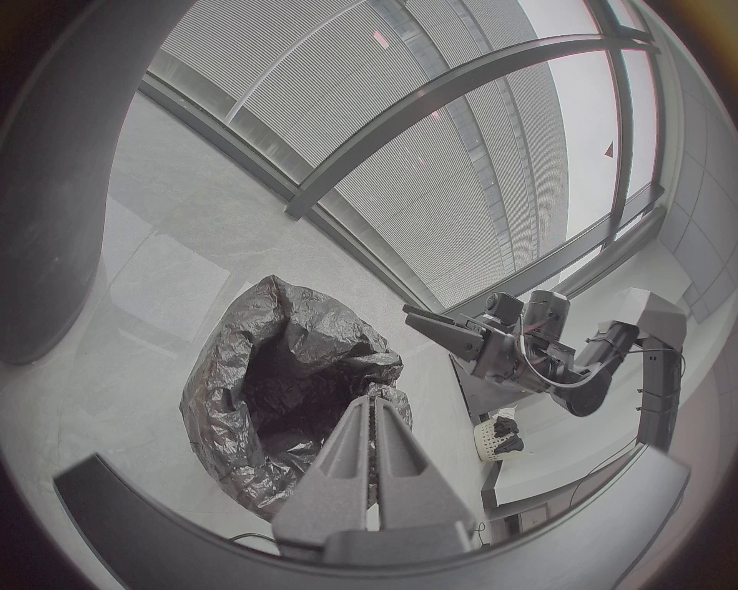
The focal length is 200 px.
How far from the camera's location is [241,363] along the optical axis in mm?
113

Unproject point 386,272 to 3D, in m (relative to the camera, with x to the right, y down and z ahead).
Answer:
(0.086, -0.120, 1.022)

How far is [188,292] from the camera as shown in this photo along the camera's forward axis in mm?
271

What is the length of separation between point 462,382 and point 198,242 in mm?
1715

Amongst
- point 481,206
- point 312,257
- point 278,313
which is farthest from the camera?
point 481,206

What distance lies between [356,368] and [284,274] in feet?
1.34

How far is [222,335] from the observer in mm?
113

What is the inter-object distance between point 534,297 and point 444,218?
0.78 metres

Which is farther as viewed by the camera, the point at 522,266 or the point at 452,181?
the point at 522,266

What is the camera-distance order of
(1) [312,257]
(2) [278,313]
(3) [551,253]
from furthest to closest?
(3) [551,253] > (1) [312,257] > (2) [278,313]

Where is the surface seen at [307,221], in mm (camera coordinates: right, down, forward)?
(-241, -285, 715)

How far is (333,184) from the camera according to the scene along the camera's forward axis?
0.59 m

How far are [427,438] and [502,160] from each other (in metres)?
1.21

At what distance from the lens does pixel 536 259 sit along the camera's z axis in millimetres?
1190

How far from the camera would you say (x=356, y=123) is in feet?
1.78

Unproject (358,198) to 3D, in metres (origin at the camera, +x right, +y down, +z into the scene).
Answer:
(-0.050, -0.393, 0.756)

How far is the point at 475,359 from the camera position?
0.547 feet

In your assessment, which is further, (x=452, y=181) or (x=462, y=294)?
(x=462, y=294)

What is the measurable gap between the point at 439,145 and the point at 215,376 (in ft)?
2.89

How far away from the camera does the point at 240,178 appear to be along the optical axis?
19.82 inches

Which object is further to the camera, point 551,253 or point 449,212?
point 551,253

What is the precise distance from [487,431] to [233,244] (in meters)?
1.67

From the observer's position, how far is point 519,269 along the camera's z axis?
1.25m
